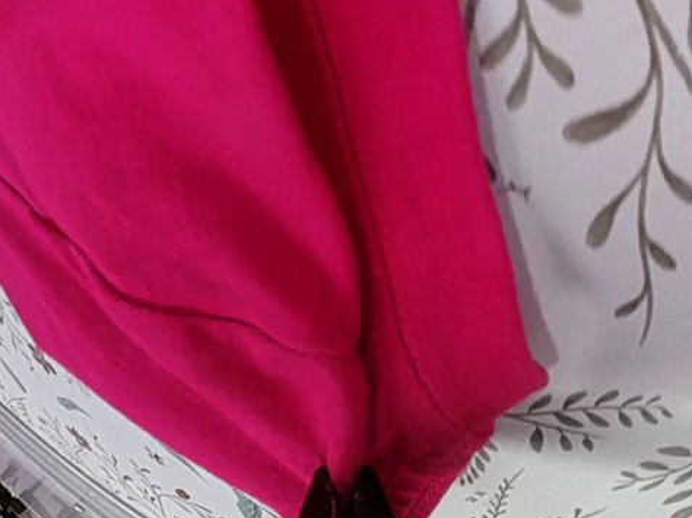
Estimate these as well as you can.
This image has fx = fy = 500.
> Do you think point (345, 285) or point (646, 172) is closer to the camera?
point (646, 172)
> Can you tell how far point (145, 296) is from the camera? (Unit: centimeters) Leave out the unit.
11.4
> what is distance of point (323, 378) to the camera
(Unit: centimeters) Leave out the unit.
9.7
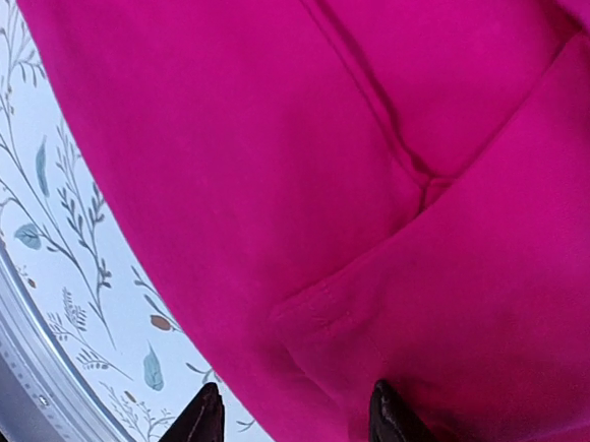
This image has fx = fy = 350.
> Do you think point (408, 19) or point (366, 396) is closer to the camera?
point (408, 19)
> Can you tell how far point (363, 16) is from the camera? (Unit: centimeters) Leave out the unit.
7.3
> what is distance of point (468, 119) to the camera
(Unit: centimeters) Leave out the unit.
7.3
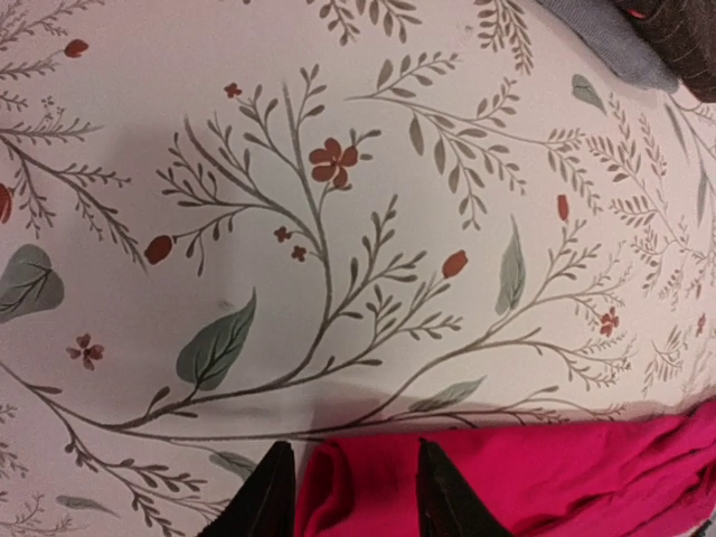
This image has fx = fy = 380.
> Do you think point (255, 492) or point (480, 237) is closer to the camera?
point (255, 492)
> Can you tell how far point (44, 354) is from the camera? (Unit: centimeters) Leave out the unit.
8.3
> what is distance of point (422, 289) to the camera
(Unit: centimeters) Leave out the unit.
11.2
